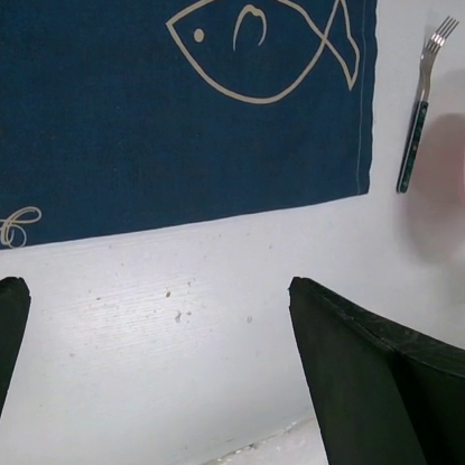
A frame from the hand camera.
Is the gap between the fingertips and the blue cloth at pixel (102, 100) smaller than 60 centimetres? Reply YES or NO.
YES
